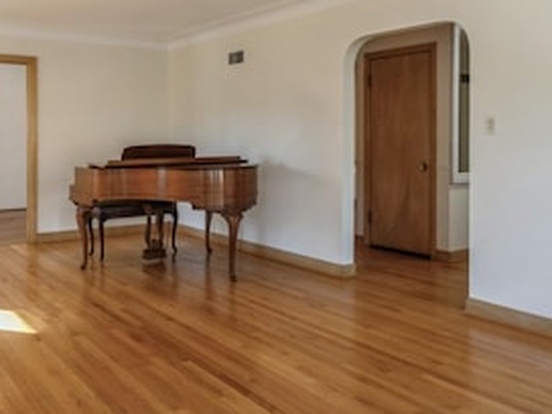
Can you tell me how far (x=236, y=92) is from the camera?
624 cm

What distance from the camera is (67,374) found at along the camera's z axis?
2.94 m

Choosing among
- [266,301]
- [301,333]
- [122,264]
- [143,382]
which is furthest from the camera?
[122,264]

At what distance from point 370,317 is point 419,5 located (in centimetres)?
235

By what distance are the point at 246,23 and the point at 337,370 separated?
400cm

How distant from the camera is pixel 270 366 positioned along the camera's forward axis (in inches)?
126

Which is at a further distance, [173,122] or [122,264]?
[173,122]

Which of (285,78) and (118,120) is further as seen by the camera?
(118,120)

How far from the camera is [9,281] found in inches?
186

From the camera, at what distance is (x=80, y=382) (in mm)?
2855

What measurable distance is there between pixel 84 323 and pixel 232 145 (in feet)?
10.3

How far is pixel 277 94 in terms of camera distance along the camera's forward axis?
572 cm

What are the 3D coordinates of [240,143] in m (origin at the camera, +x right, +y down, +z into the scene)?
(-0.42, -0.72, 6.27)

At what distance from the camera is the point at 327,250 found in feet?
17.5

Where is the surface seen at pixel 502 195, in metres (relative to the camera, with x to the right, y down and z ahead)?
(1.49, -0.10, 4.08)

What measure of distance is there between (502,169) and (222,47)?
11.6 ft

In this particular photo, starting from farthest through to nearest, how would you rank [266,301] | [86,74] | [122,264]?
[86,74] → [122,264] → [266,301]

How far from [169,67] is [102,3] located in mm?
2246

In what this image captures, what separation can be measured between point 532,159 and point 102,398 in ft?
9.77

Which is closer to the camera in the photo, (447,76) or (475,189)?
(475,189)

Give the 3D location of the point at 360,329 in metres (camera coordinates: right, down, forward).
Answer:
(0.51, 0.77, 3.88)

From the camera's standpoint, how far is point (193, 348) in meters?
3.40

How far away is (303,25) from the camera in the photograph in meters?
5.35
